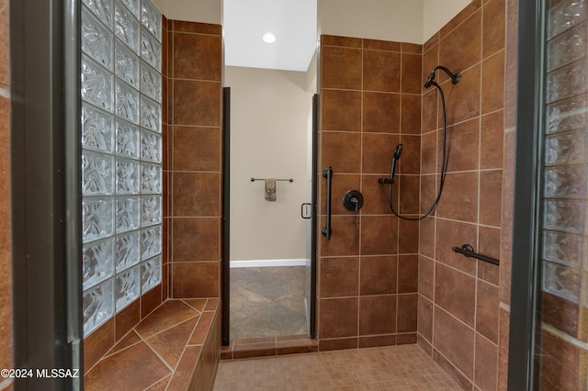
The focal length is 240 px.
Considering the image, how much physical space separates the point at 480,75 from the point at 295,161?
7.22ft

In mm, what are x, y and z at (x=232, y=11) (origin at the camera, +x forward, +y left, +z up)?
(2100, 534, 1611)

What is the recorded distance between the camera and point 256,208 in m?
3.17

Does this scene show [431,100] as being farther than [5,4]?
Yes

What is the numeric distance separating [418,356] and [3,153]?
198 cm

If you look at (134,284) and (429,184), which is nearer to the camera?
(134,284)

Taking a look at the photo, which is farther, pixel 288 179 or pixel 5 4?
pixel 288 179

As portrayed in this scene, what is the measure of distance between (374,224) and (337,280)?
437 millimetres

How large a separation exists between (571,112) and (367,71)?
4.46 ft

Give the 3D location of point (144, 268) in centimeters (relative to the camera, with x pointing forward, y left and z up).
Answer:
(123, 77, -38)

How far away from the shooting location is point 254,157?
10.3 ft

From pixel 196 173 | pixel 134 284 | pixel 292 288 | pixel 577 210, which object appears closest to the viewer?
pixel 577 210

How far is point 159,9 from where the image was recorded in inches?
52.2

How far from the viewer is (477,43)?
122 centimetres

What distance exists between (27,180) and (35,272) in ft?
0.32

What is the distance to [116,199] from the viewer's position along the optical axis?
1024 mm

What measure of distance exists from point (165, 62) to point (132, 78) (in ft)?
1.08

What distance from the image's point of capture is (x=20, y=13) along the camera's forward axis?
0.24 meters

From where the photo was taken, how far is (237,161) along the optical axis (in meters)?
3.12

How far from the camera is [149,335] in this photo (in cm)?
109

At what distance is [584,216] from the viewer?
1.16 ft

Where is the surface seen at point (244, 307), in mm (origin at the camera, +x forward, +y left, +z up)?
(2041, 418, -957)

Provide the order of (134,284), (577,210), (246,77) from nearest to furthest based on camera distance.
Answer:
(577,210) < (134,284) < (246,77)
